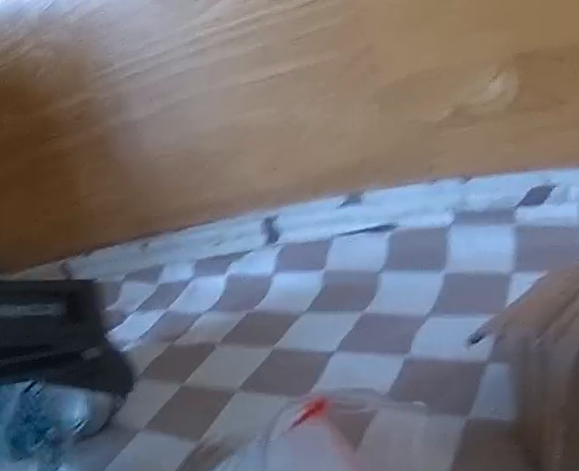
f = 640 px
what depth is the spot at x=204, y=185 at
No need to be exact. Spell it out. four hundred ninety millimetres
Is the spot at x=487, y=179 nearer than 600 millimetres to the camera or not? yes
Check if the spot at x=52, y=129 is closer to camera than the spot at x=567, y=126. no
